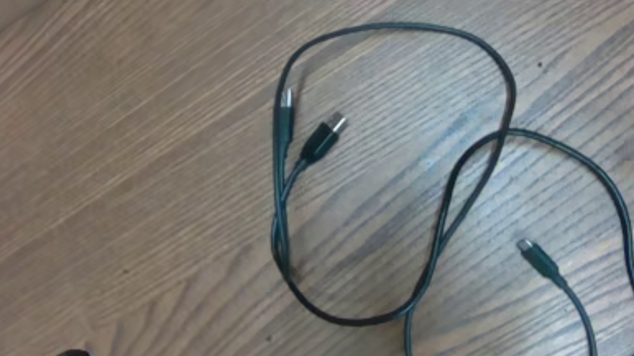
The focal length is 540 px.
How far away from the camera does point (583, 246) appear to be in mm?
337

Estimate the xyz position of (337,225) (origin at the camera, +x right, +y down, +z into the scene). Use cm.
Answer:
(1.5, 3.4, 37.7)

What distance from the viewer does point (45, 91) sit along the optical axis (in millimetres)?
442

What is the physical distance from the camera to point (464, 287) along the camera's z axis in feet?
1.16

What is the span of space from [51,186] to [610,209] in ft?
1.34

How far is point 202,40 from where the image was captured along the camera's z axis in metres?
0.41

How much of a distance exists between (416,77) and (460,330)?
17.7 cm

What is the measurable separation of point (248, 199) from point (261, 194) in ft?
0.03

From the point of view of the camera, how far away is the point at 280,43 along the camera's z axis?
400mm

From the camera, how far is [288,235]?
384 mm

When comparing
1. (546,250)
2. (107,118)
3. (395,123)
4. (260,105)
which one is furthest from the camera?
(107,118)

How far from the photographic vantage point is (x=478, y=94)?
36.2 cm

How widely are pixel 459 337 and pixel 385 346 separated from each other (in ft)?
0.17

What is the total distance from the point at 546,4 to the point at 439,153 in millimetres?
126

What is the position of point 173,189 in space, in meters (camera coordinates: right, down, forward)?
(-0.106, 0.009, 0.408)

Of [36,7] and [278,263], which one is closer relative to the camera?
[278,263]

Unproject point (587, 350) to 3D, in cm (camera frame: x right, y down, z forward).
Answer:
(17.6, 11.3, 33.0)

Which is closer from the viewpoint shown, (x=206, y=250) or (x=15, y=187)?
(x=206, y=250)

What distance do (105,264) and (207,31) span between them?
192 millimetres

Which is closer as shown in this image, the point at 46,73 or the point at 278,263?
the point at 278,263

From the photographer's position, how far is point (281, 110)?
0.39 metres

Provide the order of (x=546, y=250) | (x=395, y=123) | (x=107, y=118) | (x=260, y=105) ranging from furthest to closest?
(x=107, y=118) → (x=260, y=105) → (x=395, y=123) → (x=546, y=250)

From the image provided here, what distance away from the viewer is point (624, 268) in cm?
33.0
